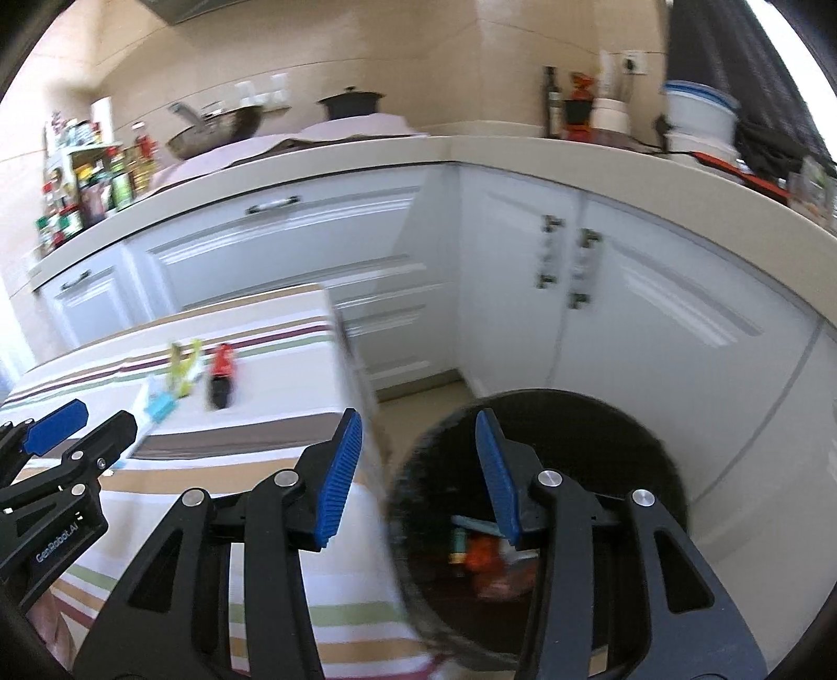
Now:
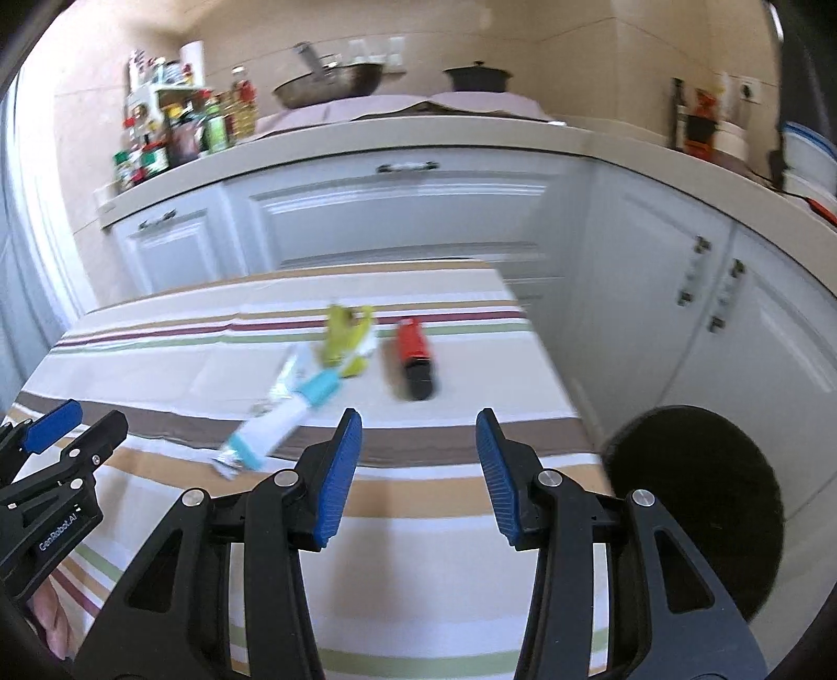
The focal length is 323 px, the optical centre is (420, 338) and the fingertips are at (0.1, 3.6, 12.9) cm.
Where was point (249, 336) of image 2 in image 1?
[132, 375]
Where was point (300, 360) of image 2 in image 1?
[151, 388]
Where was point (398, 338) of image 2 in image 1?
[214, 362]
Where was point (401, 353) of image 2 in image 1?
[211, 373]
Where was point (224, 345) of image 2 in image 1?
[116, 384]
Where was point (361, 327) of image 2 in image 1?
[190, 359]
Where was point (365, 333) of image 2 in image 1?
[193, 363]
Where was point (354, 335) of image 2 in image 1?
[185, 365]
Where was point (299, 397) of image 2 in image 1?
[146, 415]
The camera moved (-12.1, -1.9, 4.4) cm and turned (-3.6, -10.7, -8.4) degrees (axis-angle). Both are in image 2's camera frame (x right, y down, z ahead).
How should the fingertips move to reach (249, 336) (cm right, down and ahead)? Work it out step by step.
In image 1: (132, 375)
Lens distortion: too large to triangulate
Depth ≈ 27.8 cm
Right of the camera ≈ -16.3 cm
Down from the camera ≈ -0.1 cm
Offset = (right, down, depth) - fingertips = (-16.3, -0.1, 27.8) - (0.1, 3.6, 12.9) = (-16.4, -3.7, 14.9) cm
Between the fingers? no
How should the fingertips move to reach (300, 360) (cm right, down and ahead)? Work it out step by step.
In image 1: (151, 388)
Lens distortion: too large to triangulate
Depth ≈ 22.6 cm
Right of the camera ≈ -8.8 cm
Down from the camera ≈ 1.6 cm
Offset = (right, down, depth) - fingertips = (-8.8, 1.6, 22.6) - (0.1, 3.6, 12.9) = (-8.9, -2.0, 9.7) cm
Between the fingers? no
